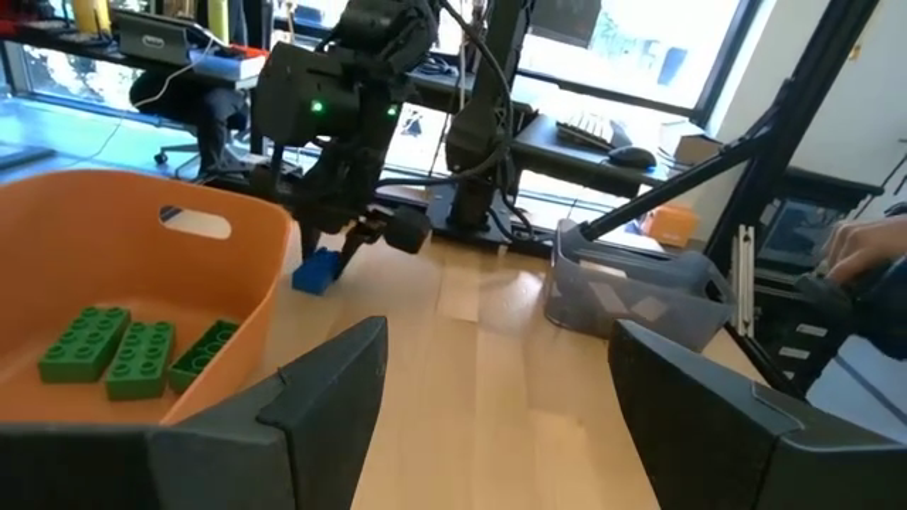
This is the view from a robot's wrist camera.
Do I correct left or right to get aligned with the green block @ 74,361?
Left.
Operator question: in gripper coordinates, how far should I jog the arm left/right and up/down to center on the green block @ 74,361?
Left 10 in / down 4 in.
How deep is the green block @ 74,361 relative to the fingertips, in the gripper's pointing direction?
6 in.
